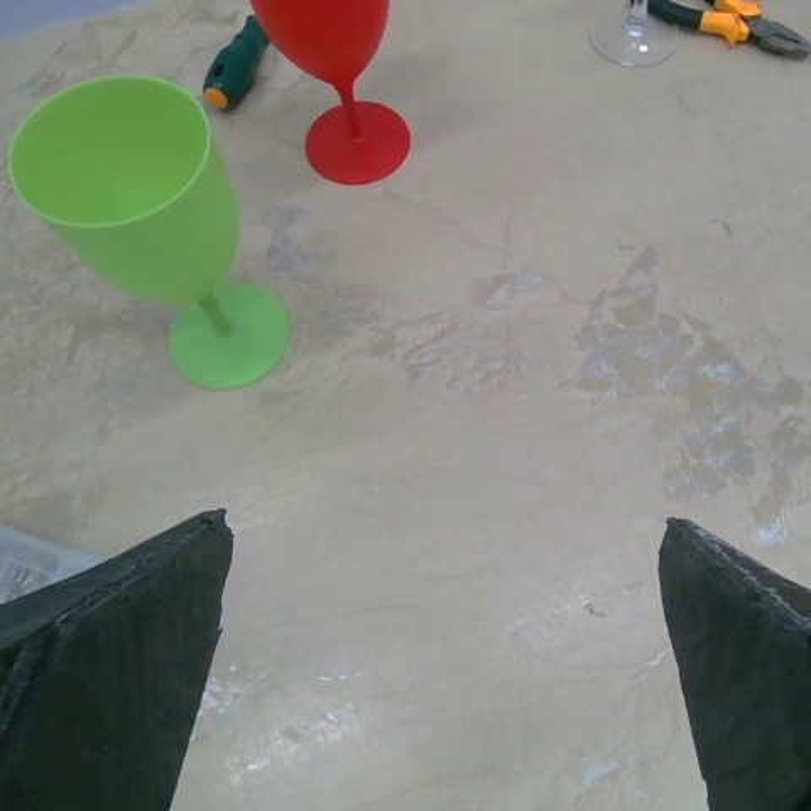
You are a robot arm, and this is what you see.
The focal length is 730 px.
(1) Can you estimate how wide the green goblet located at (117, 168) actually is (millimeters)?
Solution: I'd say 71 mm.
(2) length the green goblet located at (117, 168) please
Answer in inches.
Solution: Best guess, 7.1 in.
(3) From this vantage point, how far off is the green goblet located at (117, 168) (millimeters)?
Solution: 349 mm.
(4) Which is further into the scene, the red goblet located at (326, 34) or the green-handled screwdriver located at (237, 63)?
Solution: Farther: the green-handled screwdriver
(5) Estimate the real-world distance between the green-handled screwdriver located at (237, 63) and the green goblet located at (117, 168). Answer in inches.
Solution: Best guess: 8.3 in.
